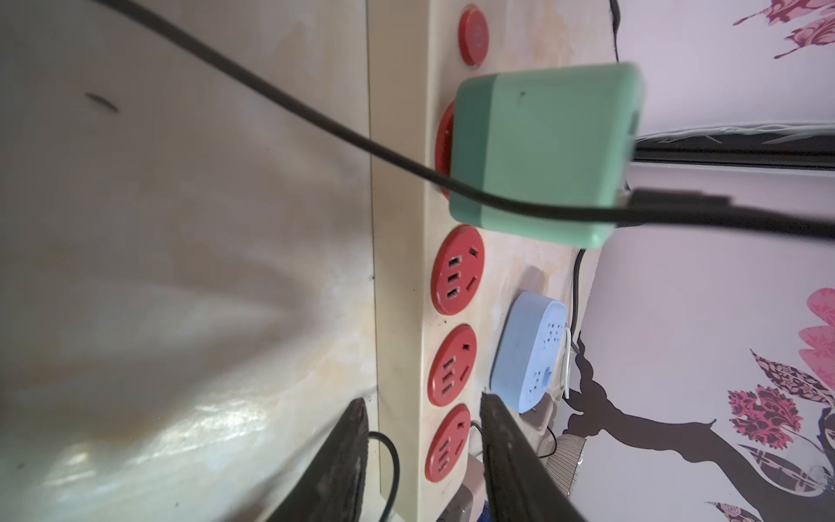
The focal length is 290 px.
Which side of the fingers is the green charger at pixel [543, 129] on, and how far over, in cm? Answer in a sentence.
Taken left-right from the claw, the green charger at pixel [543, 129] is located 3.1 cm right.
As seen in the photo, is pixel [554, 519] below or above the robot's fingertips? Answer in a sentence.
Pixel [554, 519] appears below the robot's fingertips in the photo.
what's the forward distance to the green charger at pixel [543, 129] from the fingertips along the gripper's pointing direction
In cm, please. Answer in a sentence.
The green charger at pixel [543, 129] lies ahead of the gripper tips, along the gripper axis, by 1.6 cm.
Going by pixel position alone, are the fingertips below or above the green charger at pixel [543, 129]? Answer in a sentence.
In the photo, the fingertips are below the green charger at pixel [543, 129].
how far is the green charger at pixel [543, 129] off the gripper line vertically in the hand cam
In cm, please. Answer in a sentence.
In the wrist camera image, the vertical offset of the green charger at pixel [543, 129] from the gripper's pointing line is 8.1 cm up.
